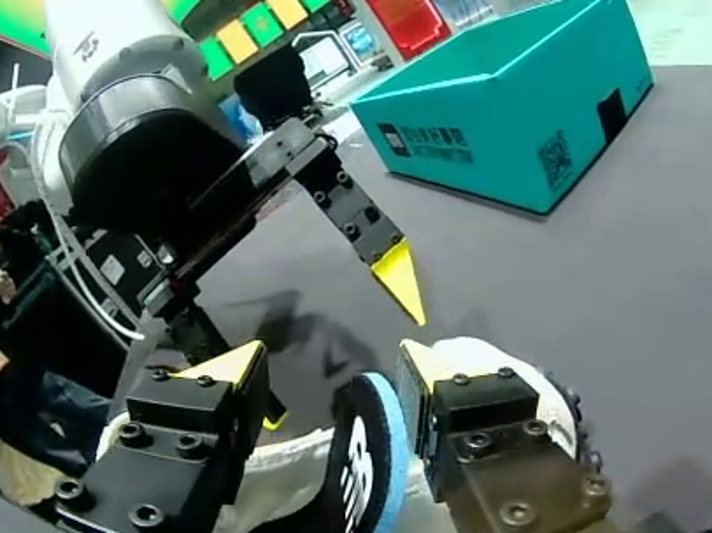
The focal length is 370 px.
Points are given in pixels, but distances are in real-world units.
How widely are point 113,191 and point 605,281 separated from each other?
29.7cm

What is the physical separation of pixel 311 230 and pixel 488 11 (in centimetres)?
762.4

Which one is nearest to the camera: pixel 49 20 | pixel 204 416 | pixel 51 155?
pixel 204 416

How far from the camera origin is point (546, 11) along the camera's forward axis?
403 millimetres

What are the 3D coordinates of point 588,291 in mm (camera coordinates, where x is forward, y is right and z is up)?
(230, 166, -24)

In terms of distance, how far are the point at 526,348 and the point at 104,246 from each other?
2.39 m

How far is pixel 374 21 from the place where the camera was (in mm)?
6264

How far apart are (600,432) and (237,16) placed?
8090 millimetres

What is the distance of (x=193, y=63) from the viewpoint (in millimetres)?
190

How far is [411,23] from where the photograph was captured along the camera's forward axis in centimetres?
626.0

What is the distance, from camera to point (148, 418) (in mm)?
72

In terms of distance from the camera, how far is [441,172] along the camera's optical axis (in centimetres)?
45.1

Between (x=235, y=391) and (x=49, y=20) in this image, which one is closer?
(x=235, y=391)

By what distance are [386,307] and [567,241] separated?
0.18 metres

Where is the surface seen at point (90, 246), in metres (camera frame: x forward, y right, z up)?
(1.807, -1.572, 0.064)

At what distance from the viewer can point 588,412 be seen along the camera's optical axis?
0.559 feet

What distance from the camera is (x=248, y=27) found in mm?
6115

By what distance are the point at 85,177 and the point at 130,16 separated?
0.13 meters

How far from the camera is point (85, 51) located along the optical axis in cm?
14.6

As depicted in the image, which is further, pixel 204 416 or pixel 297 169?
pixel 297 169

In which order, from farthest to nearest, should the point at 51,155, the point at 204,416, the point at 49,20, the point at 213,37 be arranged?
the point at 213,37 → the point at 51,155 → the point at 49,20 → the point at 204,416

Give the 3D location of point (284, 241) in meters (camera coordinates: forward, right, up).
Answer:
(0.660, -0.127, 0.045)
